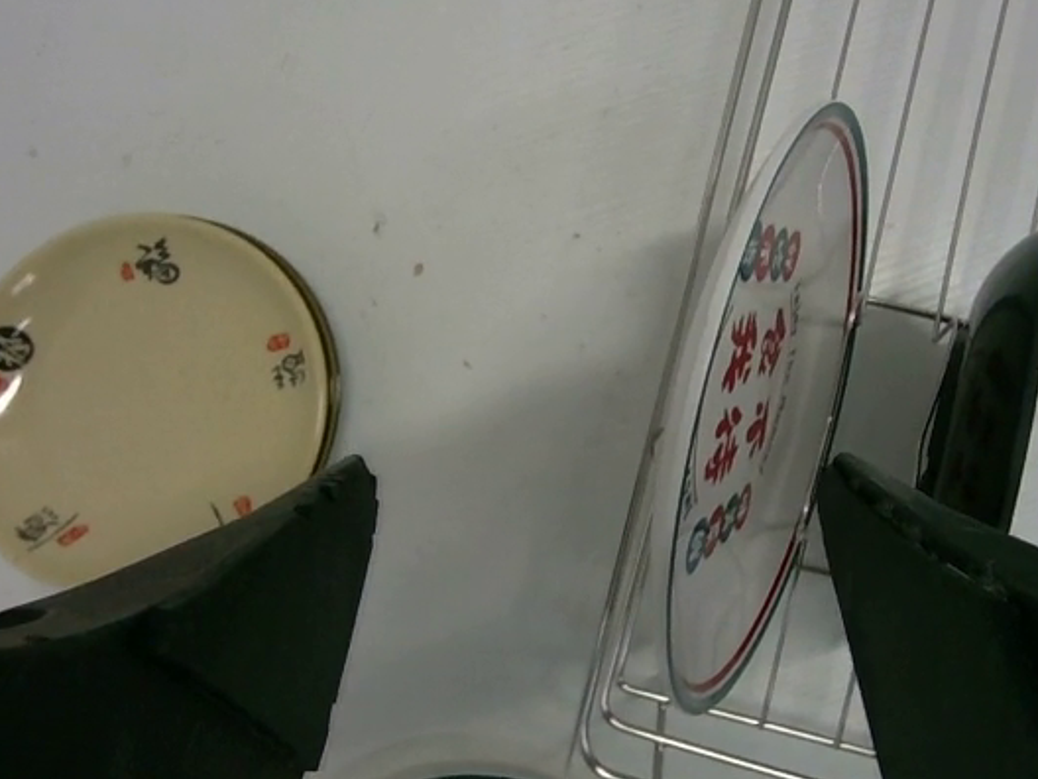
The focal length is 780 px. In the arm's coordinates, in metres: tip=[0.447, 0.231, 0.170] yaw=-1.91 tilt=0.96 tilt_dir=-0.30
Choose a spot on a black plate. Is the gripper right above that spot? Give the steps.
Black plate: pixel (989, 376)
Where the gripper would land: (624, 457)
Error right in the picture ≈ 0.095 m
Error up in the picture ≈ 0.021 m
Picture right, in the arm's axes = (cos(yaw), sin(yaw)) = (cos(-1.91), sin(-1.91)) = (-0.333, -0.943)
Picture up, in the arm's axes = (-sin(yaw), cos(yaw)) = (0.943, -0.333)
Move = error right × picture right + error up × picture up = 0.095 × (-0.333, -0.943) + 0.021 × (0.943, -0.333) = (-0.012, -0.097) m
Target = tip + move = (0.447, 0.231) + (-0.012, -0.097) = (0.435, 0.134) m
Length of the move = √((-0.012)² + (-0.097)²) = 0.098 m
Lined up (within 0.02 m)? 0.098 ≥ 0.02, so no
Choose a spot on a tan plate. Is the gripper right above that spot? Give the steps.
Tan plate: pixel (144, 398)
Where the gripper would land: (624, 457)
Error right in the picture ≈ -0.189 m
Error up in the picture ≈ 0.025 m
Picture right, in the arm's axes = (cos(yaw), sin(yaw)) = (cos(-1.91), sin(-1.91)) = (-0.333, -0.943)
Picture up, in the arm's axes = (-sin(yaw), cos(yaw)) = (0.943, -0.333)
Move = error right × picture right + error up × picture up = -0.189 × (-0.333, -0.943) + 0.025 × (0.943, -0.333) = (0.087, 0.170) m
Target = tip + move = (0.447, 0.231) + (0.087, 0.170) = (0.534, 0.401) m
Length of the move = √(0.087² + 0.170²) = 0.191 m
Lined up (within 0.02 m)? 0.191 ≥ 0.02, so no
